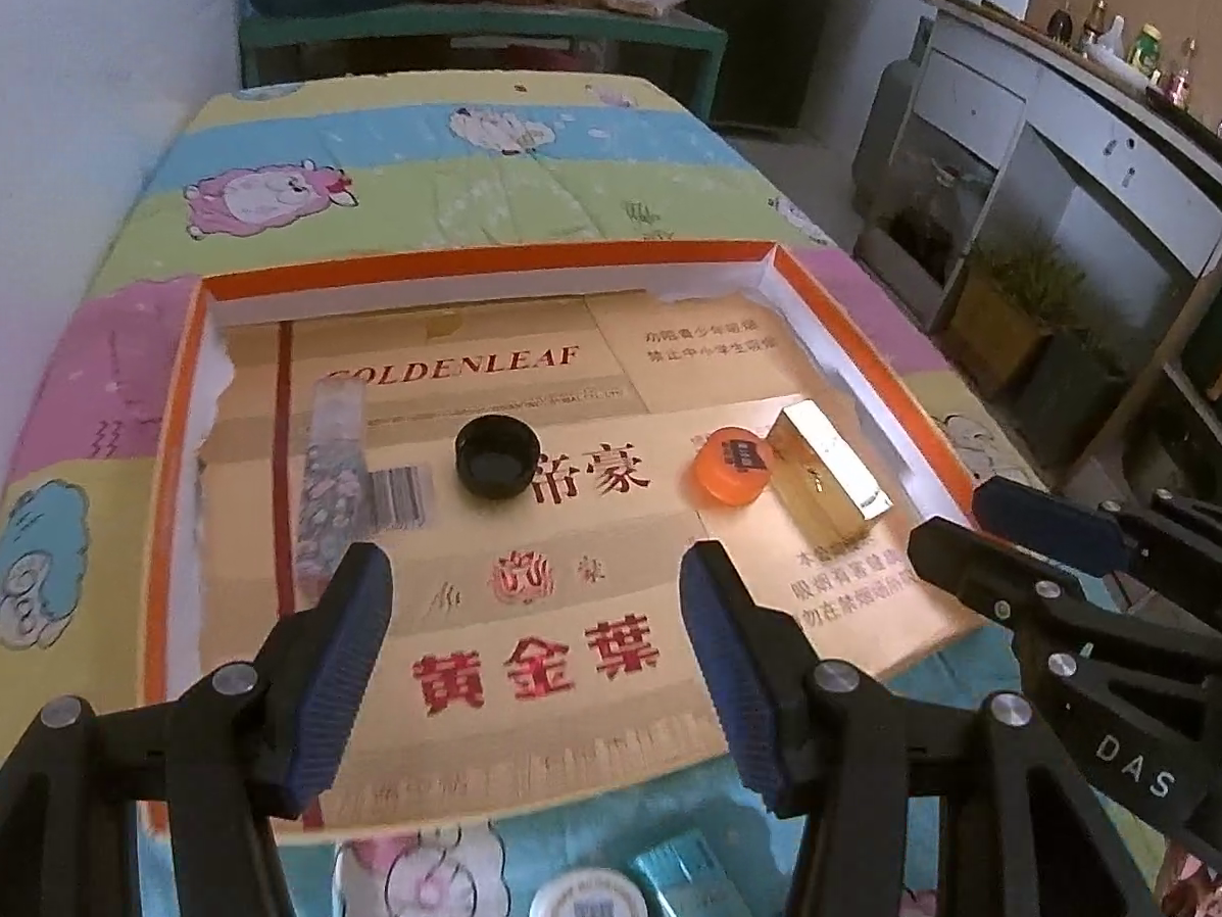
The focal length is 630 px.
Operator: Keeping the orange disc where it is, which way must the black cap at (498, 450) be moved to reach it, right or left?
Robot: right
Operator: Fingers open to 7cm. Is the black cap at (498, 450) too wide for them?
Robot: no
